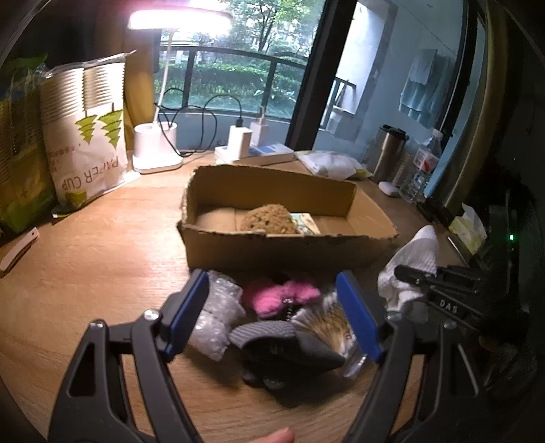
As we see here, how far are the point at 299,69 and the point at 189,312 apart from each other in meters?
0.67

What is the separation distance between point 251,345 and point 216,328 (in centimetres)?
3.0

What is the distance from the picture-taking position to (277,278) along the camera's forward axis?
0.20m

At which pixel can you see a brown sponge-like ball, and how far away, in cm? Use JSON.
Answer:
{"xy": [268, 223], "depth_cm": 23.1}

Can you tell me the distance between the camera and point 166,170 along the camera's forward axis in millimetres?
361

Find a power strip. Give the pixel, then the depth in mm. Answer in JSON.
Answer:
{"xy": [255, 153], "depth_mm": 442}

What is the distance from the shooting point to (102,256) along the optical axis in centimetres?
18.7

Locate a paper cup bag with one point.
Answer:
[88,136]

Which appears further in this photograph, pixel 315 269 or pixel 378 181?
pixel 378 181

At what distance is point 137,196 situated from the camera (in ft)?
0.94

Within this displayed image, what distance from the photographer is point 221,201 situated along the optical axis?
0.30 m

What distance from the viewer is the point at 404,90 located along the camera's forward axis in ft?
4.53

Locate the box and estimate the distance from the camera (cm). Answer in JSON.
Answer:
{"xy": [273, 252], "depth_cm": 21.0}

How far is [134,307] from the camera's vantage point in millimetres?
160

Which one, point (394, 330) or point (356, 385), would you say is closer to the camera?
point (394, 330)

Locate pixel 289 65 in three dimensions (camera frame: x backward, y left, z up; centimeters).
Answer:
(-49.8, -5.7, 46.2)

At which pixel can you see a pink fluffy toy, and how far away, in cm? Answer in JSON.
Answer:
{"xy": [282, 294], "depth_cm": 18.2}

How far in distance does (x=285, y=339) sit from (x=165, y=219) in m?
0.22

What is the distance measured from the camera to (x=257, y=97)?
1.806ft

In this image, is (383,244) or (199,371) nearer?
(199,371)

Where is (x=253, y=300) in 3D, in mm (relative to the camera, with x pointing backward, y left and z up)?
(-179, 15, -73)

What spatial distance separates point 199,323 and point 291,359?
0.08 metres
